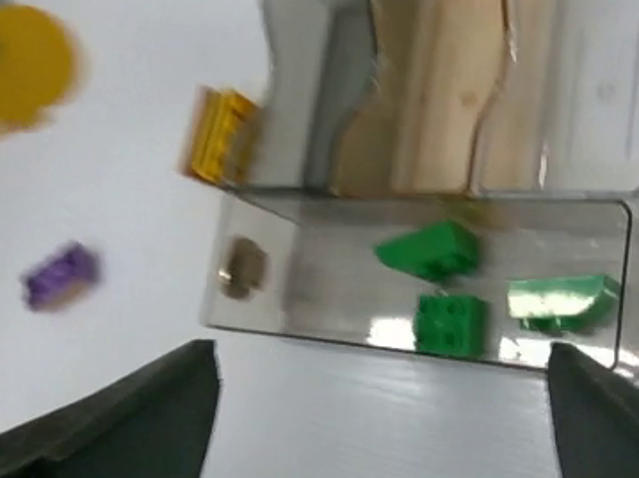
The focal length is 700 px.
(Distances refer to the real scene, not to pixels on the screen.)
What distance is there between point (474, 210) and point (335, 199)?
0.250 feet

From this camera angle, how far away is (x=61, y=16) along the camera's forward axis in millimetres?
693

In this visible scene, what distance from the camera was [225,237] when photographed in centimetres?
41.4

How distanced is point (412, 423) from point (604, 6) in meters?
0.255

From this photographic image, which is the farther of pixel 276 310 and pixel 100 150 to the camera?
pixel 100 150

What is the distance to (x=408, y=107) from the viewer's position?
0.424 m

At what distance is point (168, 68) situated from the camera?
581mm

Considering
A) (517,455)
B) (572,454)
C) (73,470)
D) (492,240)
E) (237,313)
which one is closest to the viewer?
(73,470)

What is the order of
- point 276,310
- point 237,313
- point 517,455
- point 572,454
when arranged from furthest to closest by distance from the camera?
point 276,310 → point 237,313 → point 517,455 → point 572,454

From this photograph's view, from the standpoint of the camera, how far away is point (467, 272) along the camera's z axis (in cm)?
37.8

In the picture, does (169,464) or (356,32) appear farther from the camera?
(356,32)

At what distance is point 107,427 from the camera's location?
0.100 meters

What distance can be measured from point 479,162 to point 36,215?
443mm

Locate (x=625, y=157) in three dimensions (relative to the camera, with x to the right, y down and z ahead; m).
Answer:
(0.158, -0.043, 0.346)

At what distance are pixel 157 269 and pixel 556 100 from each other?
12.07 inches

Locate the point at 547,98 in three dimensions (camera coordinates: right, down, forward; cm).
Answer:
(12.7, -7.9, 38.1)

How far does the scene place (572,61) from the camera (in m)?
0.378

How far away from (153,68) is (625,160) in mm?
392

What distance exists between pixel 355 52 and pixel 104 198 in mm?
244

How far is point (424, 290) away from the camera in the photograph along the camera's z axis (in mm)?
394

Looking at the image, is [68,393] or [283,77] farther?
[68,393]

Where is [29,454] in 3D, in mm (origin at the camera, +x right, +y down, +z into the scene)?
(-36, 27, 90)

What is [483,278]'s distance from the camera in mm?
373
